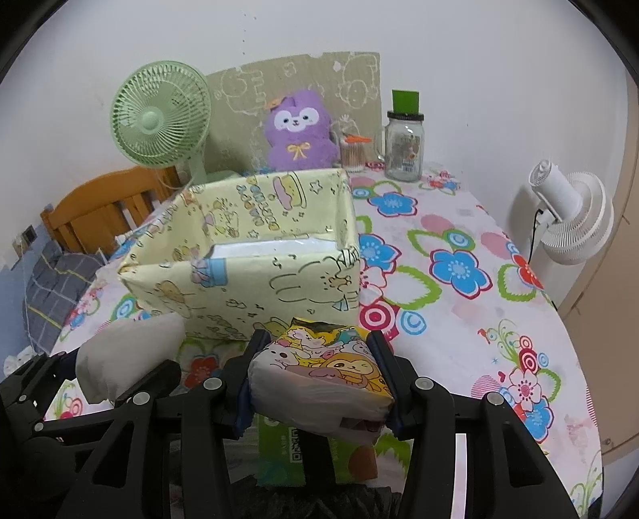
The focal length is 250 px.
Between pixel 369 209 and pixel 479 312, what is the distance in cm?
23.3

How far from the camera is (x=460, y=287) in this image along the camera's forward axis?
240 millimetres

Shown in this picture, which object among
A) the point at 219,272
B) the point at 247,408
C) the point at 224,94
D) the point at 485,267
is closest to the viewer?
the point at 247,408

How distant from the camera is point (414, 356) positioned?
7.38 inches

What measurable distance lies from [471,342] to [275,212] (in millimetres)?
252

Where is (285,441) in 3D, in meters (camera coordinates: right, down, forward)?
(-0.021, 0.108, 0.118)

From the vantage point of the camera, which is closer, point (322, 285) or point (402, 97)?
point (322, 285)

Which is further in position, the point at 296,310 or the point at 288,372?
the point at 296,310

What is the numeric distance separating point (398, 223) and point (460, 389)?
9.63 inches

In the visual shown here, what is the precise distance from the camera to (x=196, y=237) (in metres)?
0.281

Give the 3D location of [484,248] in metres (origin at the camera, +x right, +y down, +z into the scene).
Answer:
(0.227, -0.018, 0.287)

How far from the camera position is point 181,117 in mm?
325

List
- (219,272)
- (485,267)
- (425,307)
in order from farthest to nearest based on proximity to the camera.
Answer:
(485,267) > (425,307) > (219,272)

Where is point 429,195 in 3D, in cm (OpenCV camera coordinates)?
(20.1, -12.0, 41.4)

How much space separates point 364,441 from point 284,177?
256 millimetres

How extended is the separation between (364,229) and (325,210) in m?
0.079

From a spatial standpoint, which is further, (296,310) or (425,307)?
(425,307)

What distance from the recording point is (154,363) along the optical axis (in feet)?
0.362

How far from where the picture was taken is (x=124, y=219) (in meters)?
0.687

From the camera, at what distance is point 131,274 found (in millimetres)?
153

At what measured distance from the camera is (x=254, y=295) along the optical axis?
0.163m

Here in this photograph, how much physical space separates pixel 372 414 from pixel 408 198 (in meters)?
0.399

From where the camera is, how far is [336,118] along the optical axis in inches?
20.29
